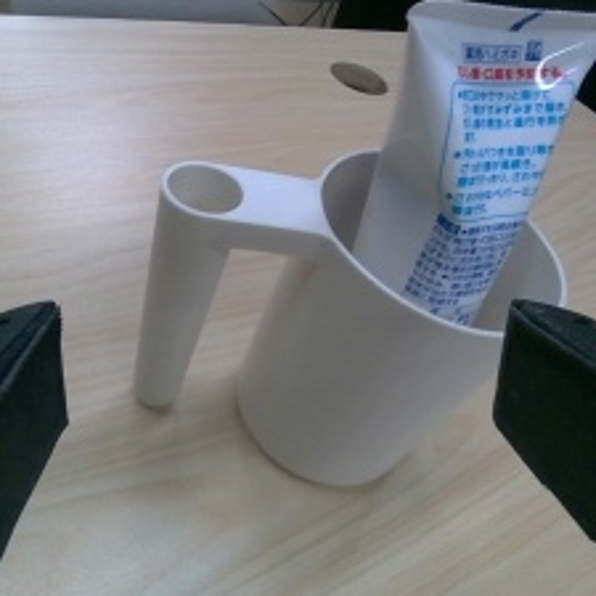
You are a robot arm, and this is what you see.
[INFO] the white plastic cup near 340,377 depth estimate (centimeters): 16.5
